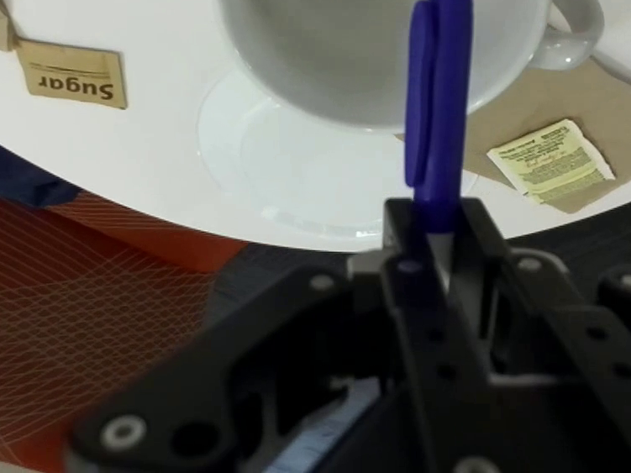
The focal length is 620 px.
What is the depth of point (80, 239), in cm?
100.2
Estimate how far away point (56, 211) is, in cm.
98.3
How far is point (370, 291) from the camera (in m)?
0.127
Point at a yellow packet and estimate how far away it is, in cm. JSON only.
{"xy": [552, 163], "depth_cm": 38.6}
